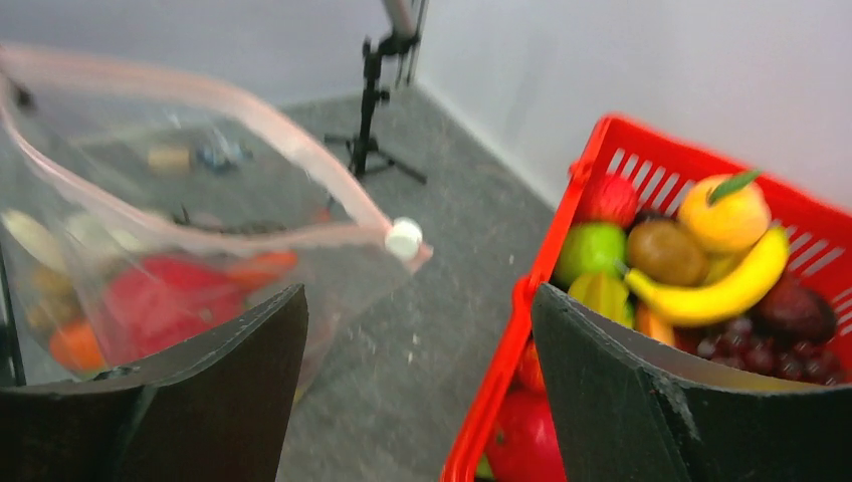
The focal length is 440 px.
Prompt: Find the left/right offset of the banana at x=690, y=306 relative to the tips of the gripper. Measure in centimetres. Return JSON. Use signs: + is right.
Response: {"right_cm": 24.3}

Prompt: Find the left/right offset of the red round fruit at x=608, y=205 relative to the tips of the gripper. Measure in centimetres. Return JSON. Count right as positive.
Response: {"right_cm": 19.7}

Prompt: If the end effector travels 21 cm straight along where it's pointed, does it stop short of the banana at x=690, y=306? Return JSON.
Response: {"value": false}

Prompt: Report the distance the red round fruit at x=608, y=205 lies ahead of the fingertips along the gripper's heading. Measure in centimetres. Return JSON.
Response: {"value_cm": 24.0}

